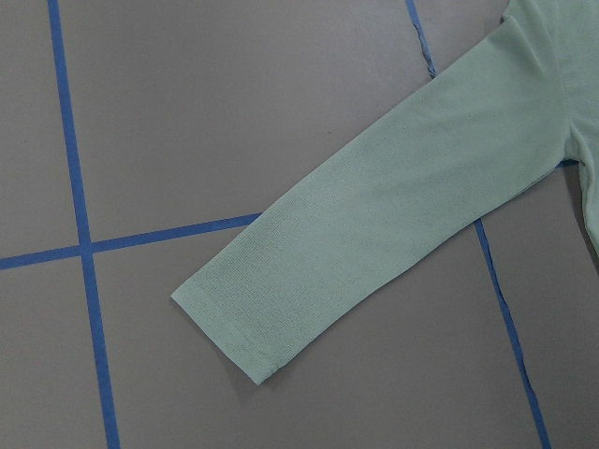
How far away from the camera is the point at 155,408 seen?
0.380m

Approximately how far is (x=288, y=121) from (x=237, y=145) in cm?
6.3

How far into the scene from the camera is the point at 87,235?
40.2 cm

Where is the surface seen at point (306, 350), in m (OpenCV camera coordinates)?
(0.006, 0.118, 0.415)

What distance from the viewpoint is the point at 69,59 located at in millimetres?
436

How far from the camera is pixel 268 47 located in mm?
482

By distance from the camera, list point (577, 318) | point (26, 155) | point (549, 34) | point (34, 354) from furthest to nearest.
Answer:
point (549, 34) > point (577, 318) > point (26, 155) > point (34, 354)

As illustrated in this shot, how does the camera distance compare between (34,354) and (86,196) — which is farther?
(86,196)

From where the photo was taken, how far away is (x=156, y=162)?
42.9 cm

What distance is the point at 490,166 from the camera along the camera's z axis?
49.8 cm

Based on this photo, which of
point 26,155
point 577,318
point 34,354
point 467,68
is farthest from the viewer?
point 467,68

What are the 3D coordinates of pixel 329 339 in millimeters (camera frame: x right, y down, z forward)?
(29, 109, 422)

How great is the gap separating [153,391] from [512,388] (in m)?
0.353

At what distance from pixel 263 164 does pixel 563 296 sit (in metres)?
0.361

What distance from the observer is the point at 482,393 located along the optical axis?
0.439 meters

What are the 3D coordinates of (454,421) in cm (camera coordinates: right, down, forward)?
(15.2, 19.1, 42.7)

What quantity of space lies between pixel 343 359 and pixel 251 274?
121 millimetres

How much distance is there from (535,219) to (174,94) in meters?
0.421

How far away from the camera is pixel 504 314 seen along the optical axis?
46.3 cm

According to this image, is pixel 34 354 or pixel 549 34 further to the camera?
pixel 549 34

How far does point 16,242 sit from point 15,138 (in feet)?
0.329

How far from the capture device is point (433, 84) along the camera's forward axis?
0.508 meters

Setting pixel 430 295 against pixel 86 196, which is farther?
pixel 430 295
